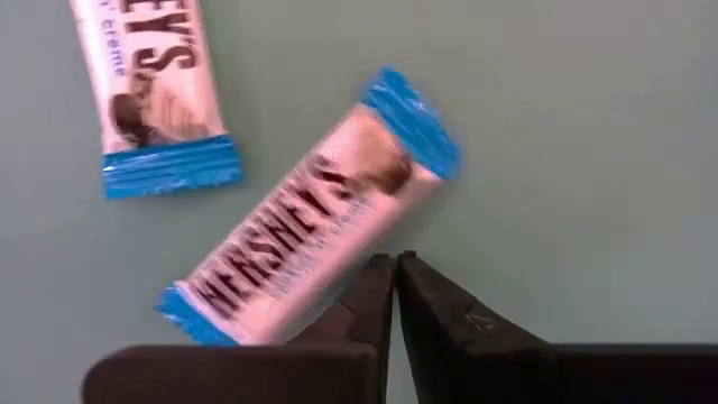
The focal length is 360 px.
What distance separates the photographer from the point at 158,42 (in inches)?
3.66

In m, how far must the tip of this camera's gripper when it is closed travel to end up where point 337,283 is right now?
0.018

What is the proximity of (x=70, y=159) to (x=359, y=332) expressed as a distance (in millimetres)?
97

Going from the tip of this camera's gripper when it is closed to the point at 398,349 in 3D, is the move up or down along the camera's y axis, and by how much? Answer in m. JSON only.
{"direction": "down", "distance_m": 0.028}

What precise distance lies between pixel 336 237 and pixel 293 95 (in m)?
0.042

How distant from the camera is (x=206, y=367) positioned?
0.035 m

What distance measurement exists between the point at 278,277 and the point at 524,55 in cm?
9.7

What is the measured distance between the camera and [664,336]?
128mm

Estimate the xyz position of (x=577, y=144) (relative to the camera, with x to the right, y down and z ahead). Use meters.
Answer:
(0.068, -0.020, 0.114)

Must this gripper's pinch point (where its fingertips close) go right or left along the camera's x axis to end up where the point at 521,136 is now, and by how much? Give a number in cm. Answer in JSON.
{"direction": "right", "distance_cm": 3.9}

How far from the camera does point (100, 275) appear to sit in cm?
10.6

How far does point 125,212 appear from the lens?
0.342 feet

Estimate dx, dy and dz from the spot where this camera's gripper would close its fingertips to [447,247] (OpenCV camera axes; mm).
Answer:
(17, -6, 6)

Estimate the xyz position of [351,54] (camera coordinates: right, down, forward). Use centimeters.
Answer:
(-0.3, -4.3, 10.3)

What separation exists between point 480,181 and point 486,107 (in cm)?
2.2

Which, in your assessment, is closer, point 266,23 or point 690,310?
point 266,23

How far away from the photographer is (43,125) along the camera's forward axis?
99 millimetres

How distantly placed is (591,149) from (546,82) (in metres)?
0.026

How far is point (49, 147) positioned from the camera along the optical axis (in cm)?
10.0

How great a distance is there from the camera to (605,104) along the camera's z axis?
0.370ft

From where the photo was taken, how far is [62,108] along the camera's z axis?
0.098m

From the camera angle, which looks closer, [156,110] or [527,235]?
[156,110]

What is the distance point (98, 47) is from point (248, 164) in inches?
1.83

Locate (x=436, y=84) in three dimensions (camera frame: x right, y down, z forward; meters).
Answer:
(0.022, -0.036, 0.107)
